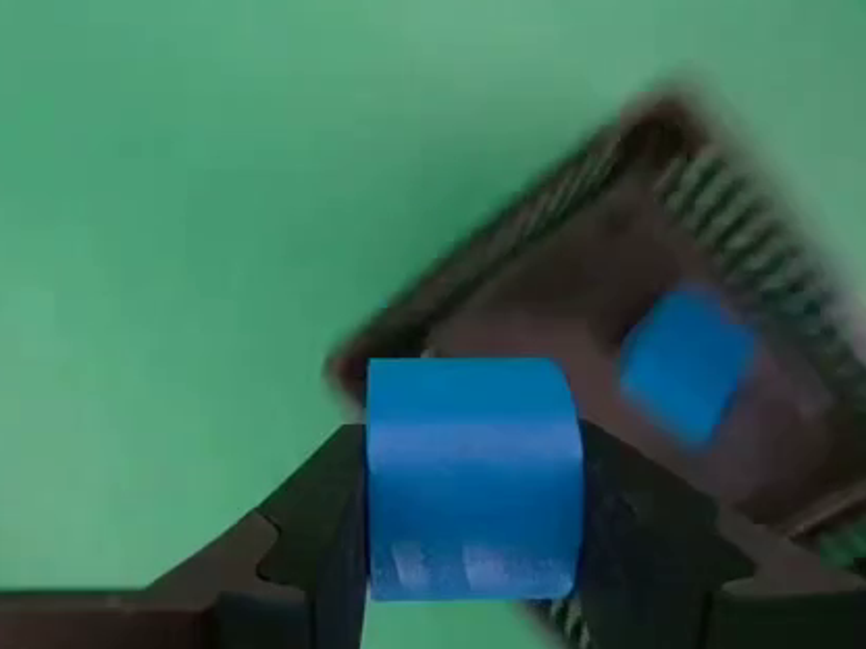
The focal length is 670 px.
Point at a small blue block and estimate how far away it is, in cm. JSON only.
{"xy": [473, 475], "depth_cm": 8.9}
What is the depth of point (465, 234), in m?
0.21
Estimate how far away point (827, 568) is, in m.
0.06
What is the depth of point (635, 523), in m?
0.07
